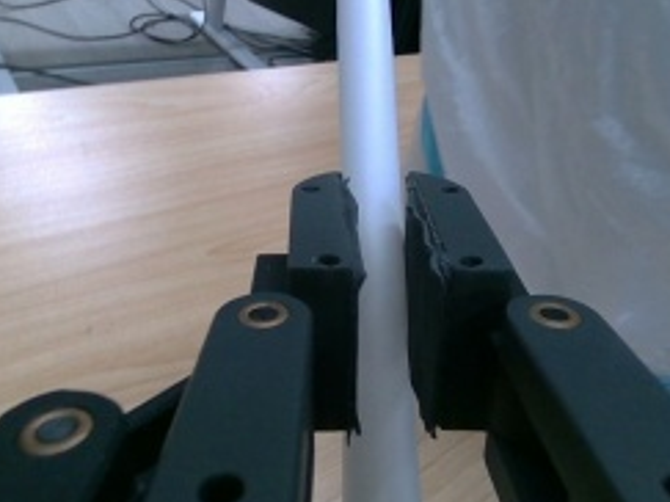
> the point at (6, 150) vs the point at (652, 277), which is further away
point at (6, 150)
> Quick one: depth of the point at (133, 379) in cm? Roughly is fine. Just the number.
28
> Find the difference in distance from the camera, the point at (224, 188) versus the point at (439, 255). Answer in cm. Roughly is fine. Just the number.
32
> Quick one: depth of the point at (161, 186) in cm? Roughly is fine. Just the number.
39
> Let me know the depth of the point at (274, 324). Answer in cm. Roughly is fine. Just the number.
7
